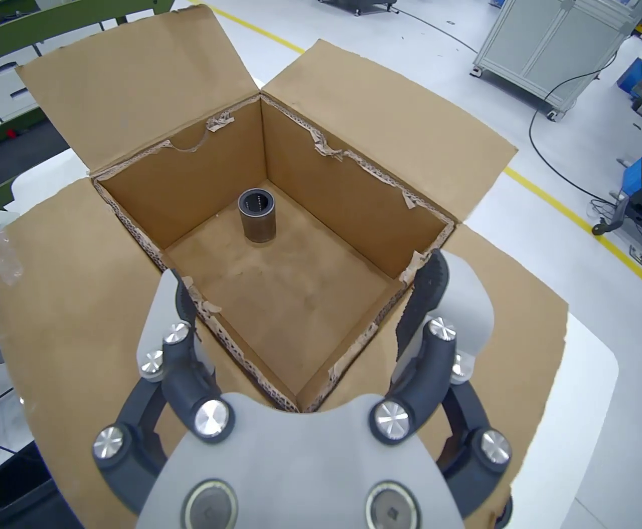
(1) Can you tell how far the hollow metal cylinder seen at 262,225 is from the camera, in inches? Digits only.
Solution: 13.3
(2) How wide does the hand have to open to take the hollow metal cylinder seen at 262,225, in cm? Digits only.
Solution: 4.7
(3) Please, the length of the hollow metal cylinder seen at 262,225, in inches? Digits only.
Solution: 3.2
